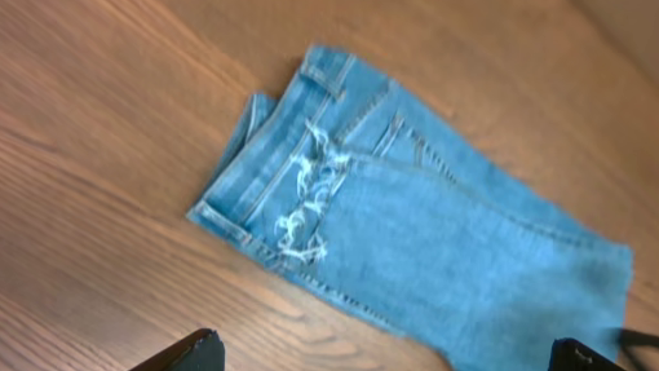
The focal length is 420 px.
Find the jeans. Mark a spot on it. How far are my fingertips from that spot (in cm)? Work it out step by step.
Where the fingertips would meet: at (384, 352), depth ≈ 9.5 cm
Jeans: at (354, 195), depth ≈ 44.1 cm
Ahead = object depth - fingertip depth = 44.1 - 9.5 = 34.6 cm
Right of the fingertips ≈ -3.5 cm
Down from the fingertips ≈ -4.2 cm
Distance = √(ahead² + right² + down²) = √(34.6² + (-3.5)² + (-4.2)²) = 35.0 cm
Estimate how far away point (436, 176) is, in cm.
47.9
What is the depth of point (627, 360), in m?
0.34
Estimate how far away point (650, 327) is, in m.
0.57
